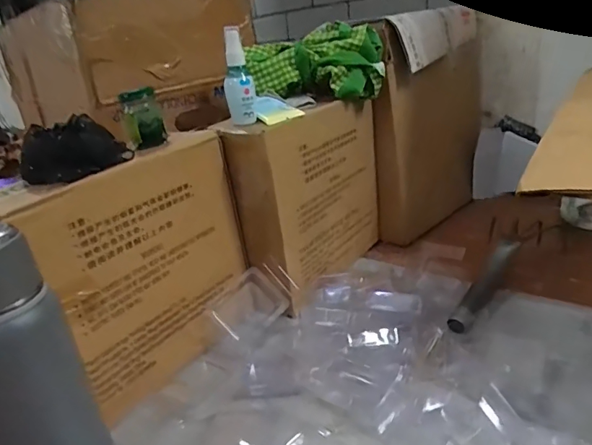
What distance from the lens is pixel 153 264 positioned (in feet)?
1.819

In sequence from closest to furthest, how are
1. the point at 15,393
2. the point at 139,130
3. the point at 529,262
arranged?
the point at 15,393 < the point at 139,130 < the point at 529,262

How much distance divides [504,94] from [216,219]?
0.723 m

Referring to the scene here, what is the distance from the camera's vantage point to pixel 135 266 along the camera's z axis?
534 mm

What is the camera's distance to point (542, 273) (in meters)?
0.717

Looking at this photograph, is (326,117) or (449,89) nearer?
(326,117)

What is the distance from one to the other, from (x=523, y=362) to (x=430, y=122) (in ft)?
1.497

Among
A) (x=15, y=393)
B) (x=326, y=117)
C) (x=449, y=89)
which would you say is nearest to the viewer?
(x=15, y=393)

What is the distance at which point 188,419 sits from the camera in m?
0.534

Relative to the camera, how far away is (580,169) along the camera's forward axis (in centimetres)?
45.7

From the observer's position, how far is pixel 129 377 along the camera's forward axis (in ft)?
1.784

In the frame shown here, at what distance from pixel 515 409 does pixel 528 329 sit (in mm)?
146

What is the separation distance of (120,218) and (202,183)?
4.64 inches

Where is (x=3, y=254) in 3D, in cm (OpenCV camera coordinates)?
(-21.3, 2.3, 34.7)

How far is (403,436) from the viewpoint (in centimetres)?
47.1

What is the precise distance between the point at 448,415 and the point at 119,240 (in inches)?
15.27

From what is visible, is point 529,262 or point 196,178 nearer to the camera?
point 196,178

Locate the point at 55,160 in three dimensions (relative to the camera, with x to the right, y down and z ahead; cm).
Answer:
(-25.8, -6.7, 50.8)

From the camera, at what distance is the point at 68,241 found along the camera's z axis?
0.463 meters

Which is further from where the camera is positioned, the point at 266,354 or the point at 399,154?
the point at 399,154

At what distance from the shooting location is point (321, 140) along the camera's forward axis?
682 millimetres

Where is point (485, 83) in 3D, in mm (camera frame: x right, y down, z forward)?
(405, -297, 1014)

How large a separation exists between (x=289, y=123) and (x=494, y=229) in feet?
1.444
